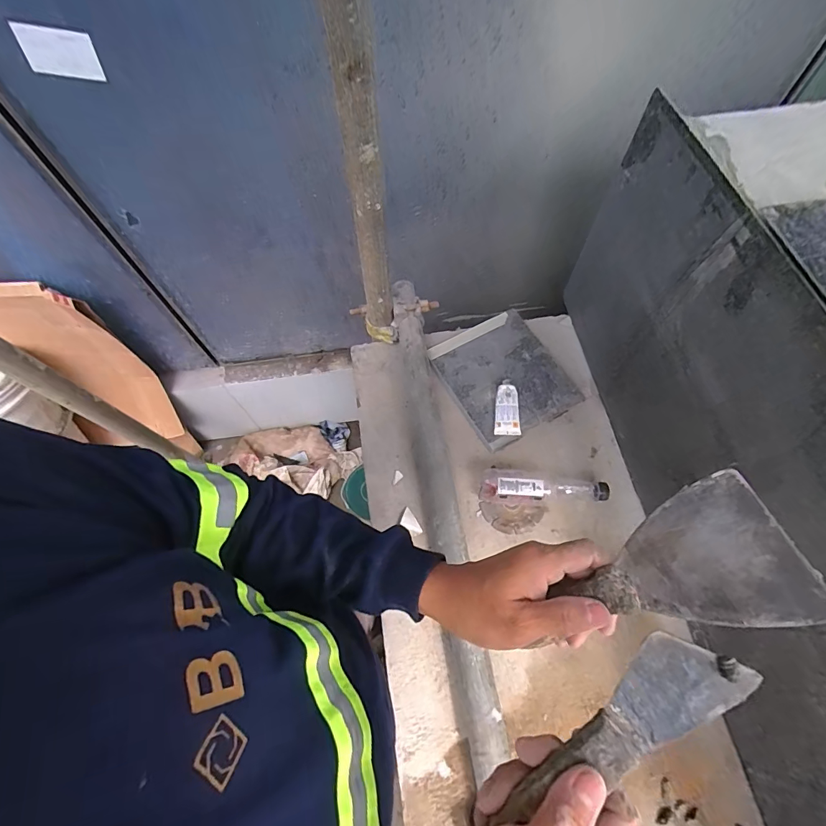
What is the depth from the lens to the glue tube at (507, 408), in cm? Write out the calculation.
Opposite edges: (507, 380), (507, 436)
Physical size across the line of sight ≈ 10.1 cm
Apparent size = 436 - 380 = 56 px
Focal length ≈ 410 px
Distance from the camera = focal length * physical size / apparent size = 410 * 10.1 / 56 = 73.9 cm
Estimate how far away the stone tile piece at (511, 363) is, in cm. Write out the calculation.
Opposite edges: (472, 327), (537, 425)
Physical size across the line of sight ≈ 22.4 cm
Apparent size = sqrt((537 - 472)^2 + (425 - 327)^2) = 118 px
Distance from the camera = focal length * physical size / apparent size = 410 * 22.4 / 118 = 77.8 cm
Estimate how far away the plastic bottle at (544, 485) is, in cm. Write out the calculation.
Opposite edges: (481, 483), (609, 487)
Physical size across the line of sight ≈ 20.9 cm
Apparent size = sqrt((609 - 481)^2 + (487 - 483)^2) = 128 px
Distance from the camera = focal length * physical size / apparent size = 410 * 20.9 / 128 = 66.9 cm
